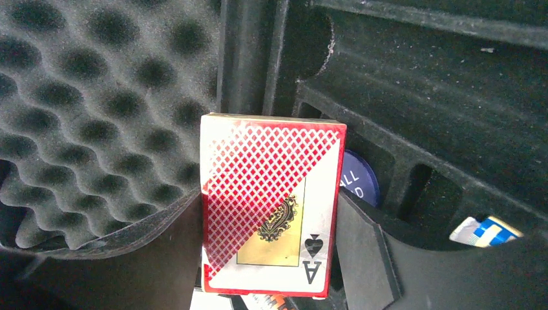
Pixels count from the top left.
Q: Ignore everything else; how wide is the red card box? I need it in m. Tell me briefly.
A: Roughly 0.061 meters.
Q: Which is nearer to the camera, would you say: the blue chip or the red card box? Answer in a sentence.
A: It looks like the red card box is nearer.
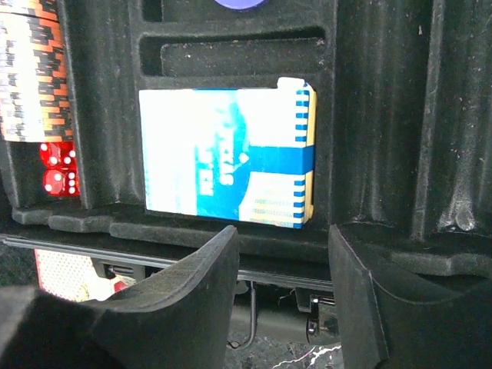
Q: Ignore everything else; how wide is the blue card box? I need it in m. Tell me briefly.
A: Roughly 0.065 meters.
